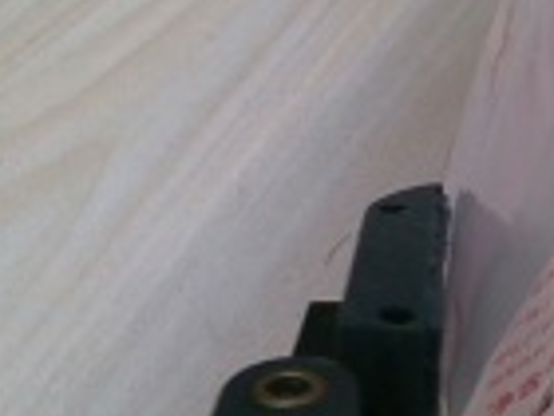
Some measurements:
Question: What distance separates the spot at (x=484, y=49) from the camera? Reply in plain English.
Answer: From the viewpoint of this photo, the spot at (x=484, y=49) is 0.219 meters away.

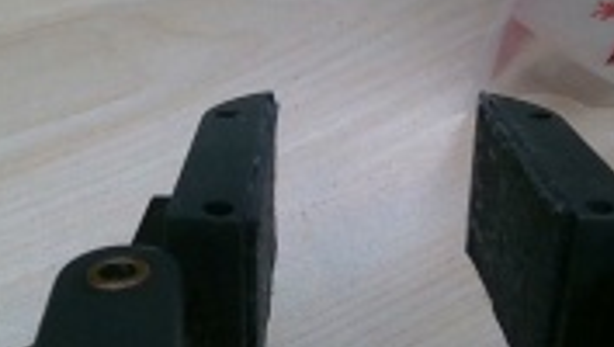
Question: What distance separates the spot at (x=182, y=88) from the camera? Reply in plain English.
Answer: From the viewpoint of this photo, the spot at (x=182, y=88) is 0.182 meters away.

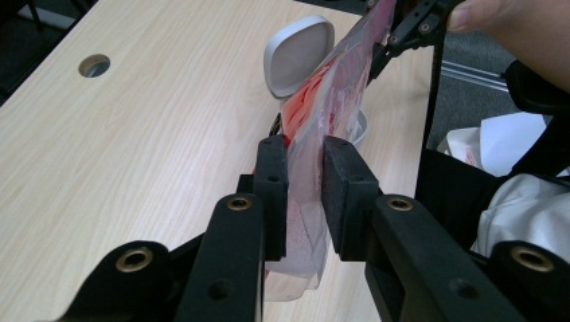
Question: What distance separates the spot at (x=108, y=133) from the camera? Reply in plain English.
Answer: From the viewpoint of this photo, the spot at (x=108, y=133) is 0.409 meters away.

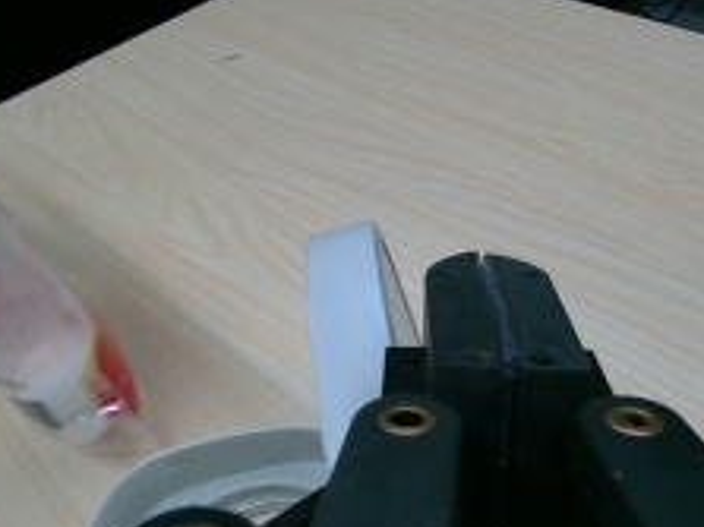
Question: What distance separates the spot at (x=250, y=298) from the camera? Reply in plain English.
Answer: From the viewpoint of this photo, the spot at (x=250, y=298) is 0.368 meters away.

